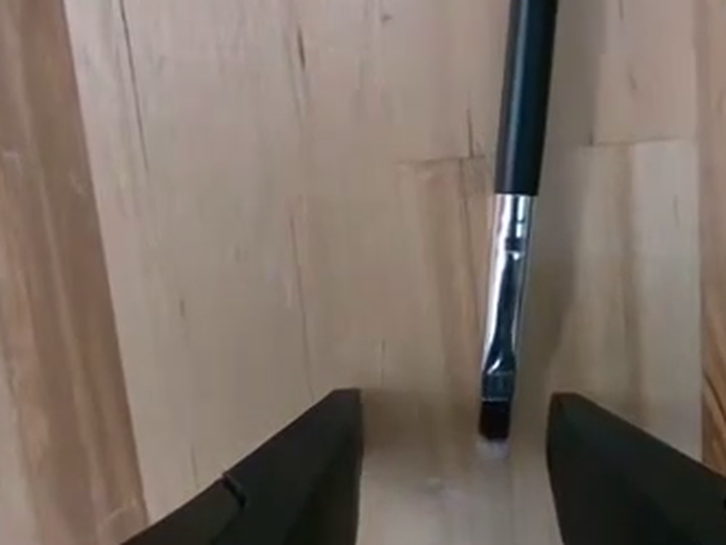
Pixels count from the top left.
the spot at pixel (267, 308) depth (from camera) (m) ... 0.096
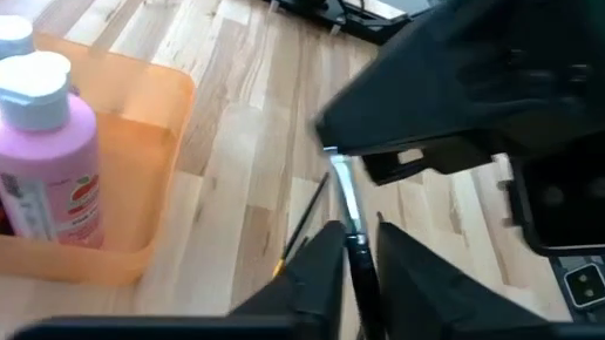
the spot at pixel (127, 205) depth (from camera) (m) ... 0.329
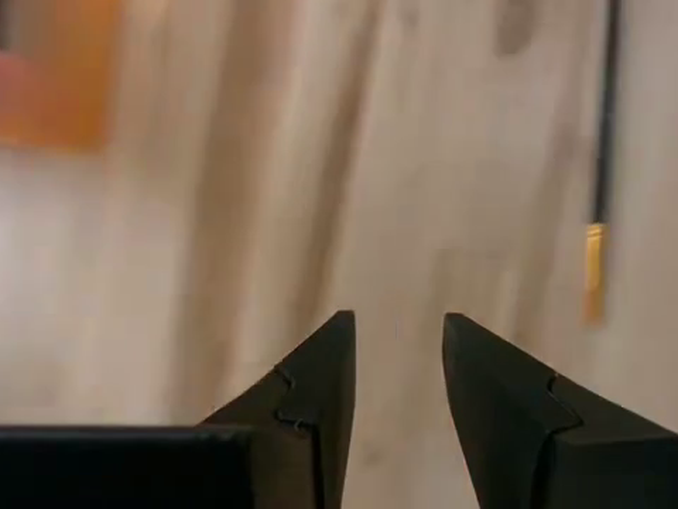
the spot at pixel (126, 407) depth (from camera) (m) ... 0.266
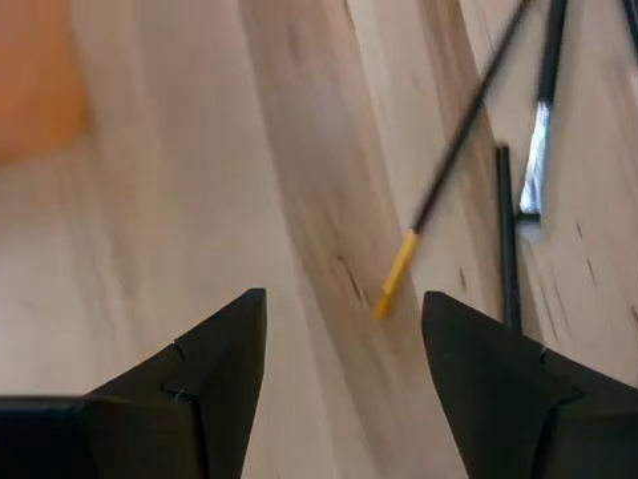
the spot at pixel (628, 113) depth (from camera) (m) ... 0.172
